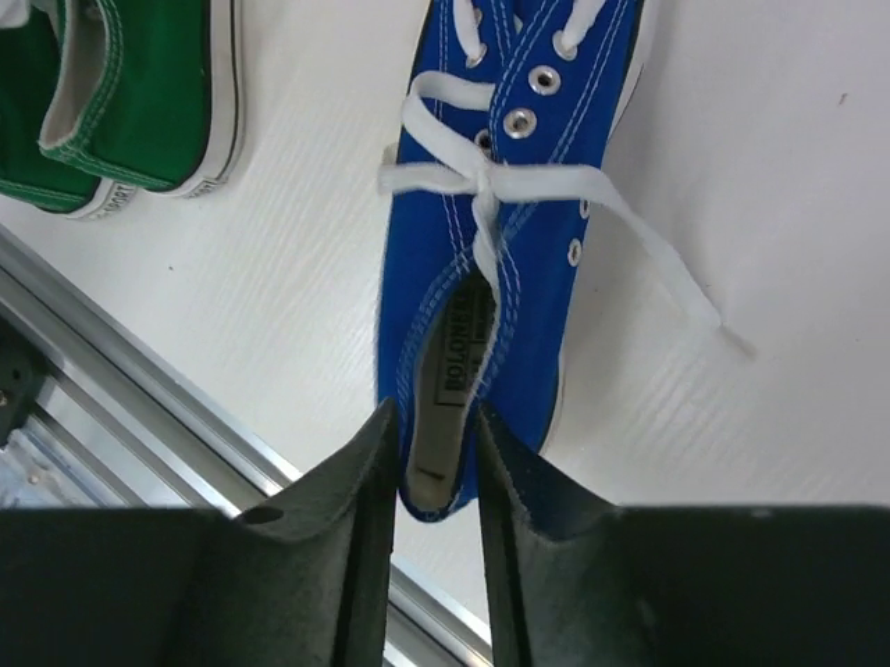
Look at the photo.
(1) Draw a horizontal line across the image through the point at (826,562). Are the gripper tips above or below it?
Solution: Above.
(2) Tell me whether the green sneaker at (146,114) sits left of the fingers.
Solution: Yep.
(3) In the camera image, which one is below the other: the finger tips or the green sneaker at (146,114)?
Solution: The finger tips.
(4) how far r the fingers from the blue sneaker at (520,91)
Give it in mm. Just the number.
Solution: 95
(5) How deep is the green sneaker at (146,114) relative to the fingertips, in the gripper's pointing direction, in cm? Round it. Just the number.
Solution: 14
